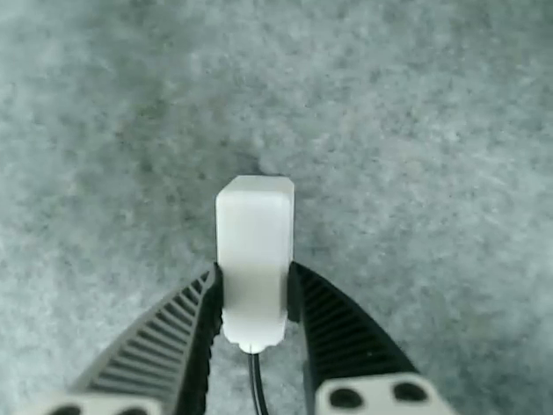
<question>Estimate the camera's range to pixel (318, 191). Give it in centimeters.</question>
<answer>13.4</answer>
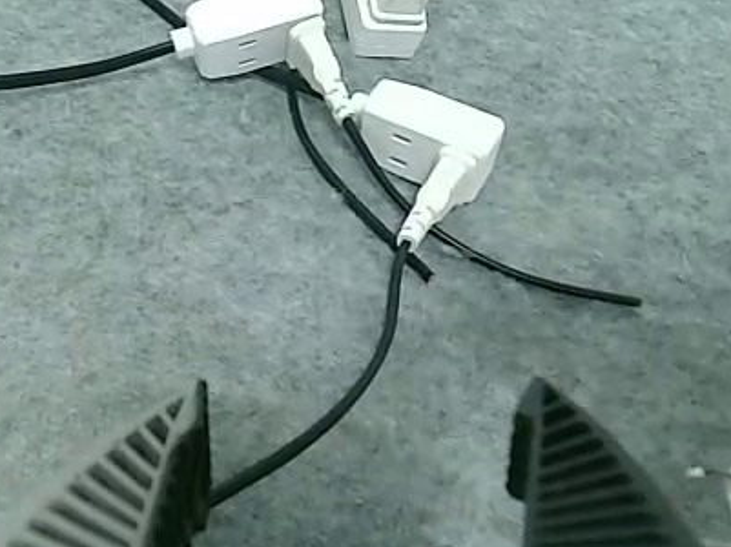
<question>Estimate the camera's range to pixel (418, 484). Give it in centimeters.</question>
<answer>22.9</answer>
